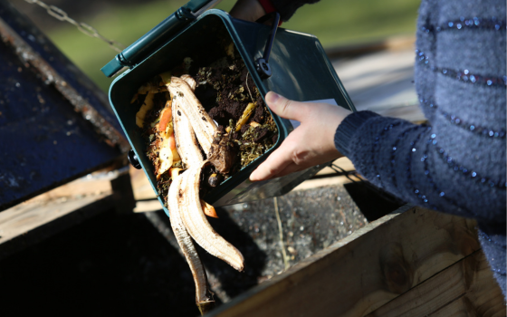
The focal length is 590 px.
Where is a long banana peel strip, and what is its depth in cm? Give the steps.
Pixel: (187, 243)
Opposite edges: (173, 177), (205, 302)
Span in the image = √((205 - 173)² + (302 - 177)²) = 129 px
True span ≈ 18.4 cm
Distance from the camera = focal length · true span / span in the image = 590 · 18.4 / 129 = 84.2 cm
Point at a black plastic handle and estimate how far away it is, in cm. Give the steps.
Pixel: (269, 45)
Opposite edges: (262, 77), (273, 12)
Span in the image = √((273 - 262)² + (77 - 12)²) = 66 px
True span ≈ 9.0 cm
Distance from the camera = focal length · true span / span in the image = 590 · 9.0 / 66 = 80.5 cm
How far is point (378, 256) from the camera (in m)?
0.782
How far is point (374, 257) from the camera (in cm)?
77.7
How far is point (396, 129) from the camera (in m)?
0.675
